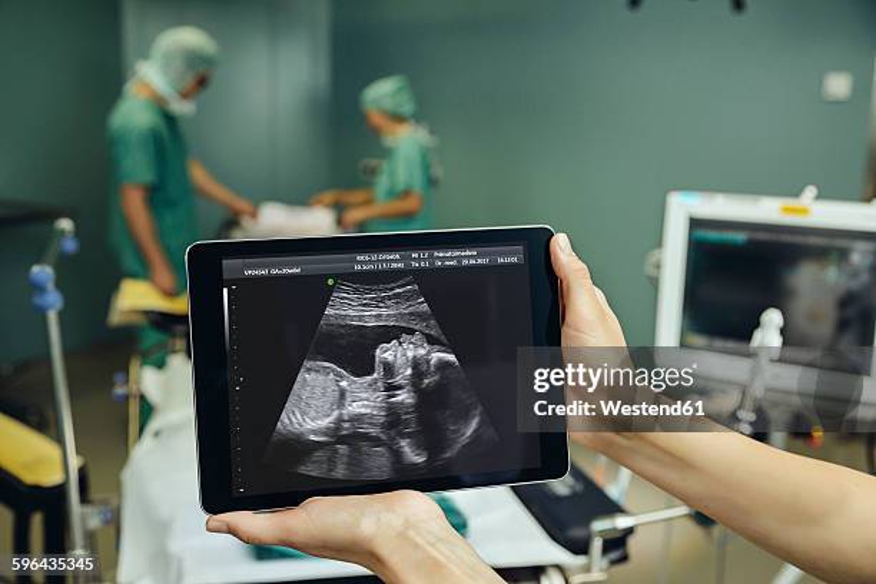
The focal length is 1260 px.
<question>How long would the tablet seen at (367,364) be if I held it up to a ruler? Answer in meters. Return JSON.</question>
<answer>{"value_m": 0.240}</answer>
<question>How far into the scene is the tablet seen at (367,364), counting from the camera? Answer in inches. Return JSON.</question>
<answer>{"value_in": 32.4}</answer>
